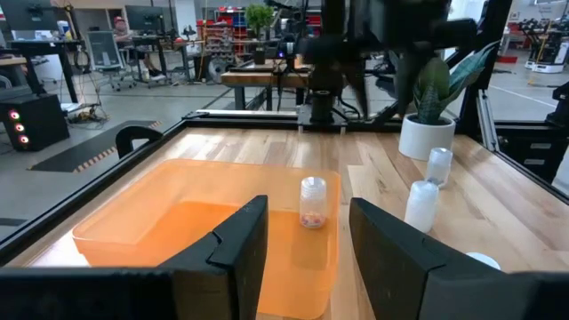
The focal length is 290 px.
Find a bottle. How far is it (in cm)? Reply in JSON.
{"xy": [423, 196], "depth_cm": 35.4}
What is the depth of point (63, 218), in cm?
39.6
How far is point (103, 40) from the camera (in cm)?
412.7
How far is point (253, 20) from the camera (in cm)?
215.8
